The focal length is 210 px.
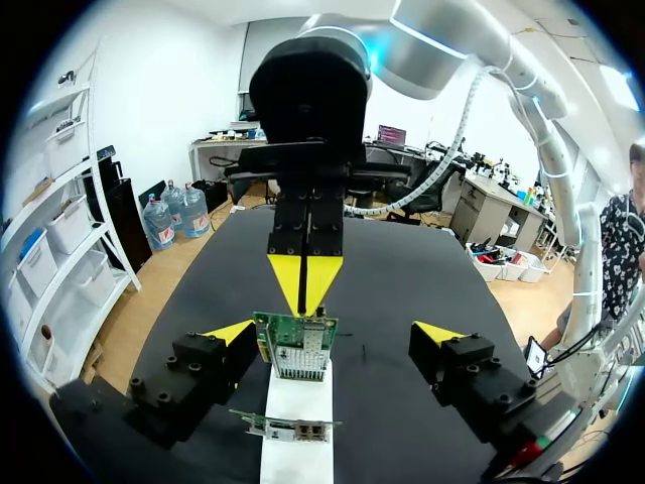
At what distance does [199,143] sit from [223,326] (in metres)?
2.60

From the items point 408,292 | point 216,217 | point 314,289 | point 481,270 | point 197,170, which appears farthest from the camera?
point 197,170

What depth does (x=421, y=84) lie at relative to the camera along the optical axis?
0.16m

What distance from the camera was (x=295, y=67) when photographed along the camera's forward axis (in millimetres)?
76

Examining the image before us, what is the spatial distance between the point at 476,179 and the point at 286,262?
226.0cm

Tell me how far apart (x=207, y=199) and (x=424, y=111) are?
2.93 meters

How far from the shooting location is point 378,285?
397mm

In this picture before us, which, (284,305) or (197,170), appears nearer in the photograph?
(284,305)

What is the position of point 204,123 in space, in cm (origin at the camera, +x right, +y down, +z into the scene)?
(-165.2, -158.2, 201.8)

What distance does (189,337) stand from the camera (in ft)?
0.21

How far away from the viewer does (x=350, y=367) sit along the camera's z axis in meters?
0.26

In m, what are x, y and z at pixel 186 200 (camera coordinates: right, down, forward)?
(-1.243, -0.396, 1.472)

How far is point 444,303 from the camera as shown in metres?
0.37

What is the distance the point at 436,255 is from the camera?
50.3 cm

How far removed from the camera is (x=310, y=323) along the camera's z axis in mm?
148

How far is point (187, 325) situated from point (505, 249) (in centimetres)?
239.9

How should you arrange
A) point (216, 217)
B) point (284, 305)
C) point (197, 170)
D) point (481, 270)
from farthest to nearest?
1. point (197, 170)
2. point (216, 217)
3. point (481, 270)
4. point (284, 305)

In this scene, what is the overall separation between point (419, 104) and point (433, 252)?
2.71 metres

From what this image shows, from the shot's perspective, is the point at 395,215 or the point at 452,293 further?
the point at 395,215

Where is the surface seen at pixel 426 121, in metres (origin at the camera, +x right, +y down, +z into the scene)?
(1.279, -1.697, 2.310)

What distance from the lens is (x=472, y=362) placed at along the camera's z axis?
63 mm

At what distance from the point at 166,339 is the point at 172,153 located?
241.0 centimetres

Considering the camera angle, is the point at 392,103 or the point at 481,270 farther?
the point at 392,103
